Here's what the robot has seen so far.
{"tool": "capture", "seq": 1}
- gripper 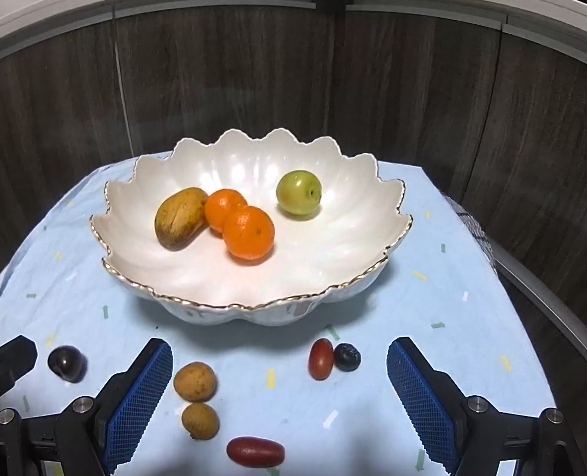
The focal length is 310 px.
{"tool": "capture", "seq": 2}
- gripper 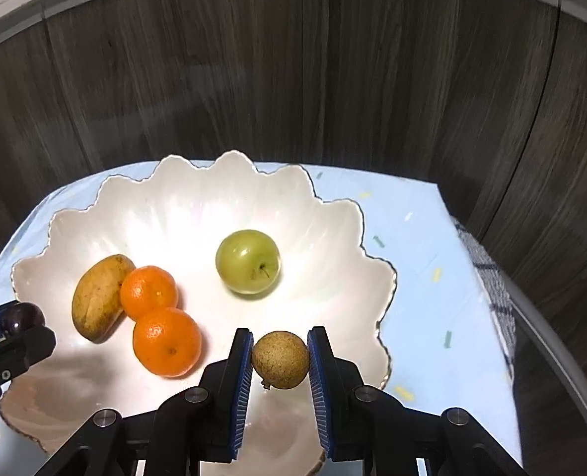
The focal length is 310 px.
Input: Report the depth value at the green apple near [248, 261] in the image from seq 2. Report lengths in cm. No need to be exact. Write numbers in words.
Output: twenty-one centimetres
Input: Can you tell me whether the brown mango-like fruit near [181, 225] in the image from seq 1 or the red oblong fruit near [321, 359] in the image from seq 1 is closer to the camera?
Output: the red oblong fruit
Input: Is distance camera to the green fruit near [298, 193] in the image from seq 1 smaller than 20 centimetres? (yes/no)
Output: no
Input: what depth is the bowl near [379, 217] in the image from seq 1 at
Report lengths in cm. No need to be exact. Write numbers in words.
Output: twenty-eight centimetres
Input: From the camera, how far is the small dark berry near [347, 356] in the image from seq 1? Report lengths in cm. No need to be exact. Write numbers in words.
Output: nineteen centimetres
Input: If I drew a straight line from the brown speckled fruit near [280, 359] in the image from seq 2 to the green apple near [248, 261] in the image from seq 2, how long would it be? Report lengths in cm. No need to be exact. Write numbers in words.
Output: twelve centimetres
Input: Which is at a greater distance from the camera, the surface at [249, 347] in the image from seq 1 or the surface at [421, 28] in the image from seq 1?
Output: the surface at [421, 28] in the image from seq 1
